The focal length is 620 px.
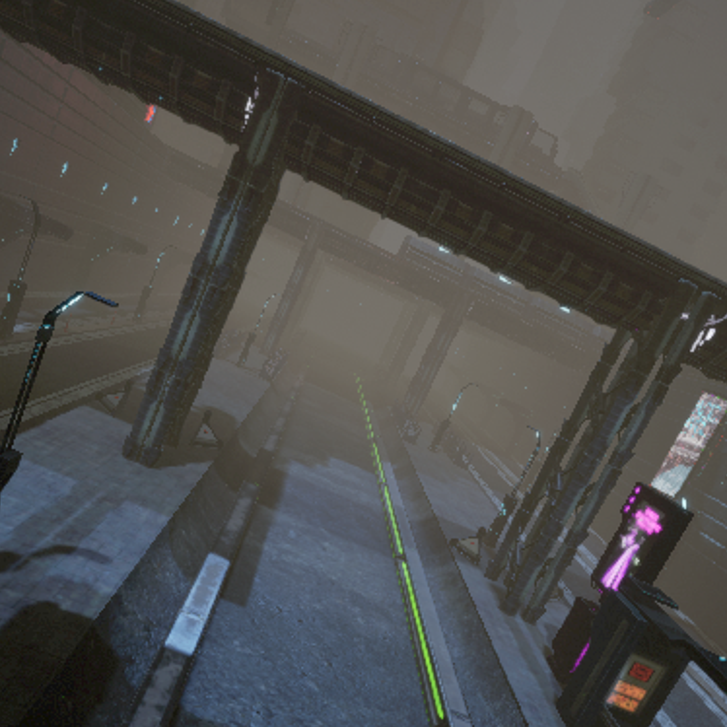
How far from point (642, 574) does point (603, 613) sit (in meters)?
1.61

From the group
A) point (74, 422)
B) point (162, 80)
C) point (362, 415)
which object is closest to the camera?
point (162, 80)

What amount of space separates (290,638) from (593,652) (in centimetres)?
778

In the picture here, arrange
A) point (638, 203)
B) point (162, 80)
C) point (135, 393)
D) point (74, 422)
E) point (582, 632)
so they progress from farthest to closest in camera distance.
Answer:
point (638, 203) → point (135, 393) → point (74, 422) → point (162, 80) → point (582, 632)

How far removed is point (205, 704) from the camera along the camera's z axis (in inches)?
458

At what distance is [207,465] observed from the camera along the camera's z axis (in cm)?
2174

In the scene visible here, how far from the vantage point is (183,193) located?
5894 cm

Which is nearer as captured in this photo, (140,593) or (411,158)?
(140,593)

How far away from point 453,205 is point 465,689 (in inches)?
534

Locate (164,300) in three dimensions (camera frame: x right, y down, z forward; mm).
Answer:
(-18947, -5607, 60223)

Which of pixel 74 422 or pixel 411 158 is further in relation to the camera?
pixel 74 422

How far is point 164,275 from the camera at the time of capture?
60.3 metres

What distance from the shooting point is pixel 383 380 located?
73.9m

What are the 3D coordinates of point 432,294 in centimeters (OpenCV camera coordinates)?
(581, -548, 5397)

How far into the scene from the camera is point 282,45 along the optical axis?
64.2m

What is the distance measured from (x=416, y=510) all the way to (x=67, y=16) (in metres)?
23.2

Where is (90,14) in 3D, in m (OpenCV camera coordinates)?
(-7.20, -9.00, 17.70)

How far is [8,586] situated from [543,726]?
12385 mm

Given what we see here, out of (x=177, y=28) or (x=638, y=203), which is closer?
(x=177, y=28)

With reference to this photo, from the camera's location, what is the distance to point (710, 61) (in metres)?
77.8

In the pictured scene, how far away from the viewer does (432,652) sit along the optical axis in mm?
16220

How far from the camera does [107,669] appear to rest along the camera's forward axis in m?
11.0

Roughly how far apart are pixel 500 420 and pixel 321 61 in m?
41.5
